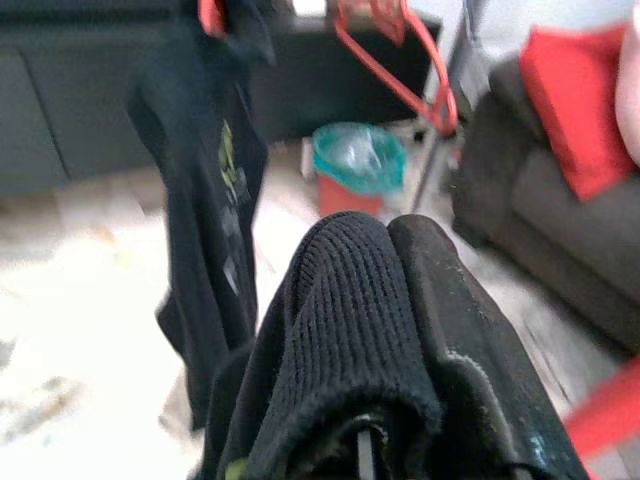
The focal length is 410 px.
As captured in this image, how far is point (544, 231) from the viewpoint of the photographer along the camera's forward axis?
0.995 meters

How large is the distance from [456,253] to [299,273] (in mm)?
31

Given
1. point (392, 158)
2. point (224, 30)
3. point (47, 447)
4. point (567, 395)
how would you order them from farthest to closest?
point (392, 158)
point (567, 395)
point (47, 447)
point (224, 30)

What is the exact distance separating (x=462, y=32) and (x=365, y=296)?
660 mm

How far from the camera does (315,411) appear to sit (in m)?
0.063

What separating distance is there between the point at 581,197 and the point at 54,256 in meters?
1.293

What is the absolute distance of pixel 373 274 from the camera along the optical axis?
63 mm

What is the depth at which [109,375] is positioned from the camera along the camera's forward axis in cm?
83.7

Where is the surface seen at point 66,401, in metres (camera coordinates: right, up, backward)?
(-0.512, -0.334, -0.791)

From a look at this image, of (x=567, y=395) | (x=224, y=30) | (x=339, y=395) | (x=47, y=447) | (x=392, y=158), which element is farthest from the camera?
(x=392, y=158)

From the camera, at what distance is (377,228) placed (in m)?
0.075

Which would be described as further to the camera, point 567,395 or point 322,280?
point 567,395

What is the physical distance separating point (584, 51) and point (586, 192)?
297 mm

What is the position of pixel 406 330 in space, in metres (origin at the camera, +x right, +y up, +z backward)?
(0.012, -0.014, -0.059)

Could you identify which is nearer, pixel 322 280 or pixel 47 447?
pixel 322 280

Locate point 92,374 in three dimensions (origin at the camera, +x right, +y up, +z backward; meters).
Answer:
(-0.485, -0.295, -0.834)

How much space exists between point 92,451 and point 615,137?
1.193m

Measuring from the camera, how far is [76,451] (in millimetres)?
730

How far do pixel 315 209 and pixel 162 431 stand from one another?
2.512 ft

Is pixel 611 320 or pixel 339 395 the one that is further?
pixel 611 320

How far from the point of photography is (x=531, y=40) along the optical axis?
88.6cm

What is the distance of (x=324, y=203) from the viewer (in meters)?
1.202

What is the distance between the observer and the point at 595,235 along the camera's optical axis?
0.880 metres
